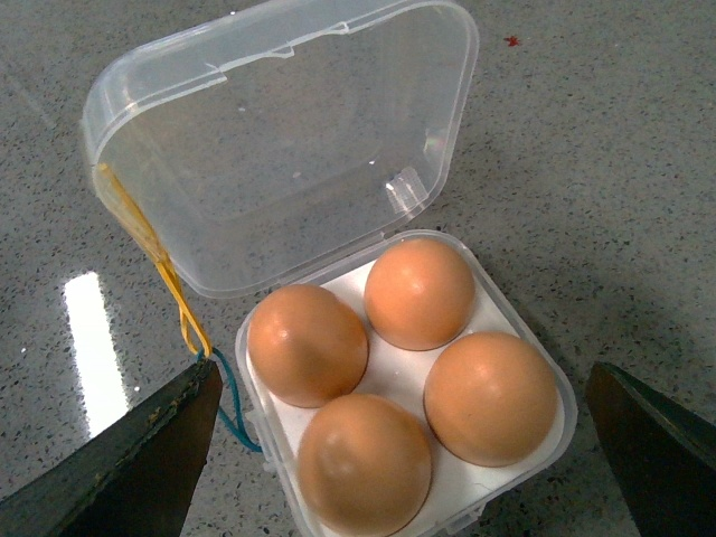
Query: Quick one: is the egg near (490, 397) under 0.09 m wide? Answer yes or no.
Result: Yes
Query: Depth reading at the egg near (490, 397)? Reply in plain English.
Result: Looks like 0.129 m.
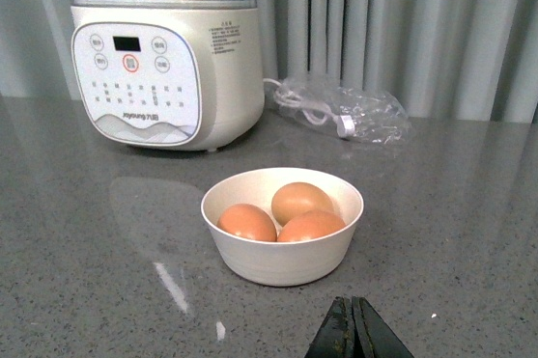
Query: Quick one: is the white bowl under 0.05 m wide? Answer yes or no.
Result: No
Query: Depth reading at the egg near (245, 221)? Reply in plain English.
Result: Looks like 0.273 m.
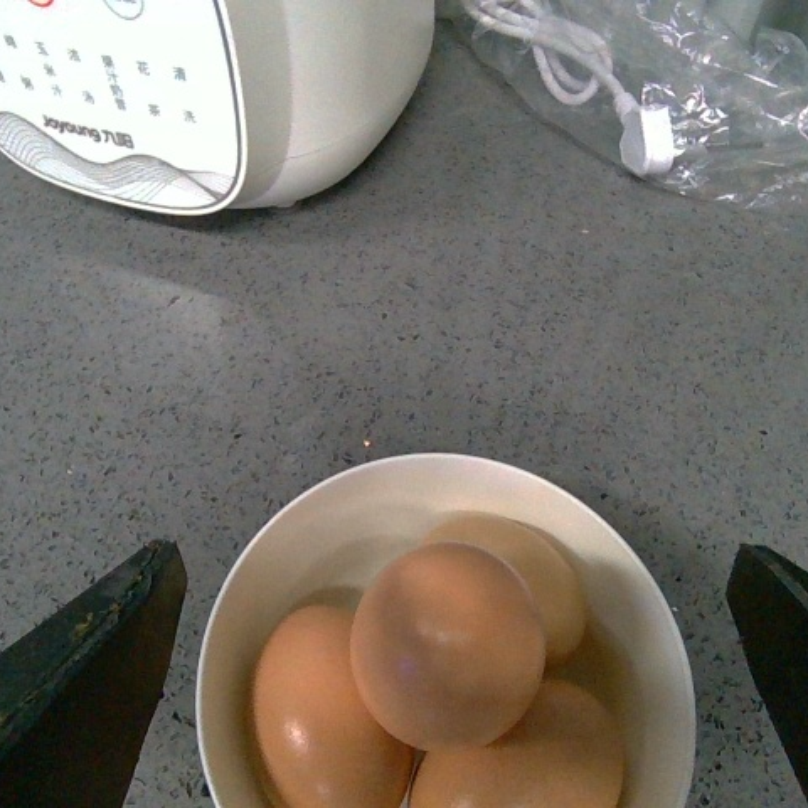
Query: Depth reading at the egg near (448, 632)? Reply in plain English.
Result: Looks like 0.128 m.
